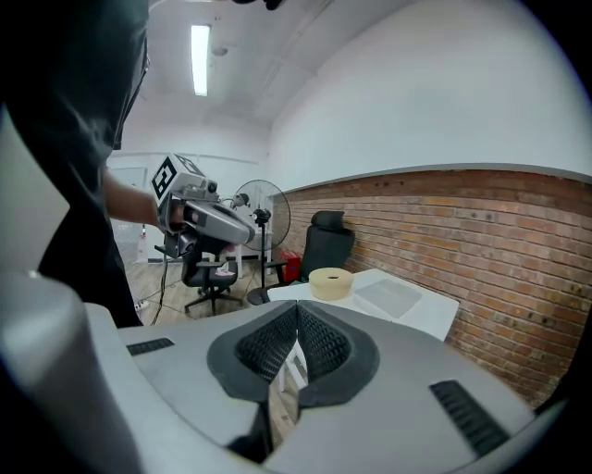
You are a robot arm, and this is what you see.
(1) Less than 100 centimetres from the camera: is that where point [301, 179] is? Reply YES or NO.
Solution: NO
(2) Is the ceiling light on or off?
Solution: The ceiling light looks to be on.
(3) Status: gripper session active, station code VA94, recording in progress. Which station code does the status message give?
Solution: The station code given is VA94.
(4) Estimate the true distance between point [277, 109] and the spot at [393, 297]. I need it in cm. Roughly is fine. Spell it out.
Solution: three hundred forty-three centimetres
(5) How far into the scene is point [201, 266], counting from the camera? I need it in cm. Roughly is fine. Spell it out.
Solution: one hundred eight centimetres
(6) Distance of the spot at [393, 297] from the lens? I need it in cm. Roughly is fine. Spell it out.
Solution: forty-four centimetres
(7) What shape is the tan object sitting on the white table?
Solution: Round, like a short cylinder
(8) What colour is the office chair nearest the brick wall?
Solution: Black
